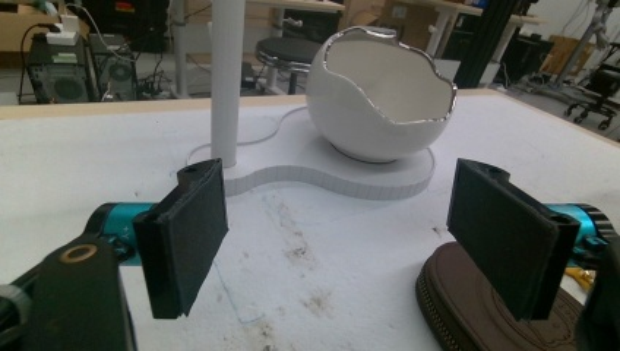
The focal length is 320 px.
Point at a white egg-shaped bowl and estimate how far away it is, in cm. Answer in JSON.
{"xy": [382, 97], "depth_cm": 35.6}
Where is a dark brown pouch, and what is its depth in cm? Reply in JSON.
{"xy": [473, 323], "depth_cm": 16.0}
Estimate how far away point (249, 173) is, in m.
0.26
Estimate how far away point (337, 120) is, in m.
0.27
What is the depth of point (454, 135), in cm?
43.6
